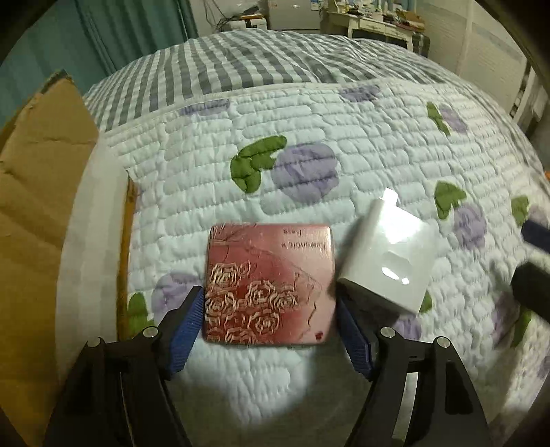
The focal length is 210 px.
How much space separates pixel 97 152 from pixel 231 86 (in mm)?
124

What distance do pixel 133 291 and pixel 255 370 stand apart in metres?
0.09

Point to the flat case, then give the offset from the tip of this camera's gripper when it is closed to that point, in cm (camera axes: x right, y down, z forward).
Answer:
(270, 282), offset (0.2, -1.1, -2.7)

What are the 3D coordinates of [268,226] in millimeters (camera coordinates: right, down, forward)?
(1, -5, 113)

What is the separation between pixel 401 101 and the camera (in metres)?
0.14

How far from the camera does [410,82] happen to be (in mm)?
145

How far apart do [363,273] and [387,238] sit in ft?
0.07

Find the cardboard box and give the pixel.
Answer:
[38, 193]

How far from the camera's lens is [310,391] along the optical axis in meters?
0.09

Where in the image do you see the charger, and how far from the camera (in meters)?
(388, 265), 0.085 meters

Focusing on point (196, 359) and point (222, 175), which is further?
point (222, 175)

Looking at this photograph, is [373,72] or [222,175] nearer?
[222,175]

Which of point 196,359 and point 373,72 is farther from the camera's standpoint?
point 373,72

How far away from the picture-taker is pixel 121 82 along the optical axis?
0.620 feet

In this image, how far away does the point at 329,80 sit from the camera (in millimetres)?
157

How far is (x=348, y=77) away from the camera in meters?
0.16

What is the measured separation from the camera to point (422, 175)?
0.12m

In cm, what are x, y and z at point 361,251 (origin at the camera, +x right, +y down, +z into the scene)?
(4.5, 0.8, 9.2)

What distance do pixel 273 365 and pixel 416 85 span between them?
0.29 metres

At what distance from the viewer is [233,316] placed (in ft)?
0.33
